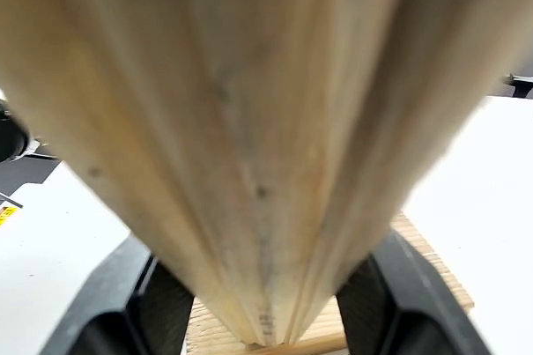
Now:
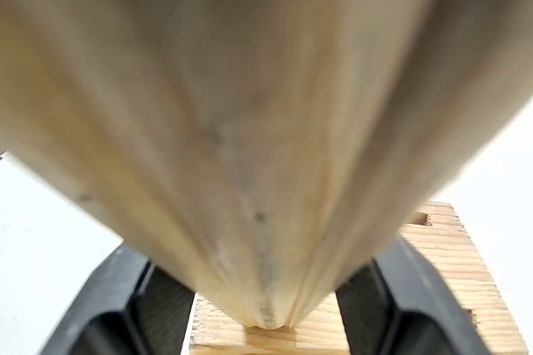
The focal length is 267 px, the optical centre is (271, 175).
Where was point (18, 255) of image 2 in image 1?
[52, 286]
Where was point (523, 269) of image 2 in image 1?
[505, 261]
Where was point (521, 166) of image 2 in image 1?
[492, 174]
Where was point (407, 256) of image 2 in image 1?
on the gripper
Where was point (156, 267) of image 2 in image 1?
on the gripper
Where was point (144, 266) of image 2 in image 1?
on the gripper
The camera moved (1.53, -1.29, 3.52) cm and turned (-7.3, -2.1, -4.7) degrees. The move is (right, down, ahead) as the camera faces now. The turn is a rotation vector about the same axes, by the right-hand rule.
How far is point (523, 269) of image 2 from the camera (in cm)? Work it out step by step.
Match in image 1: (505, 261)
Lens distortion: small
With the camera's turn undone = (505, 261) rotated by (7.3, 2.1, 4.7) degrees = (507, 246)
Shift in y = 246 - 269 = -23 px
Pixels from centre = 246 - 175 = 71 px
Depth = (focal length × move down - pixels from centre × move ahead) / shift = (267 × (-1.29) - 71 × 3.52) / (-23) = (-344.43 - 249.92) / (-23) = -594.35 / (-23) = 25.8 cm
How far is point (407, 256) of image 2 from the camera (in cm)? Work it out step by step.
Match in image 1: it moves with the camera, so can't triangulate
Estimated depth ≈ 6.4 cm
